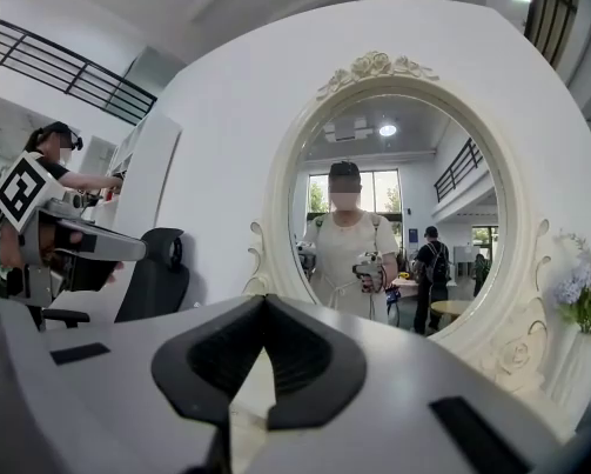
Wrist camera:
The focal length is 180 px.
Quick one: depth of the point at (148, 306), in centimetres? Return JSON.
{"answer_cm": 56.8}

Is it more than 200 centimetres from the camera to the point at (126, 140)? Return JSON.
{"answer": false}

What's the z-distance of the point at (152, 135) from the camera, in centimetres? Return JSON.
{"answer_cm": 78.7}

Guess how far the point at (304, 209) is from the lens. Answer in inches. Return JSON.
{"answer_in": 16.3}

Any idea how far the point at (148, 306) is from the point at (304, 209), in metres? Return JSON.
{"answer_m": 0.723}

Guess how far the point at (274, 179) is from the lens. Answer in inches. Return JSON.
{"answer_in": 15.9}

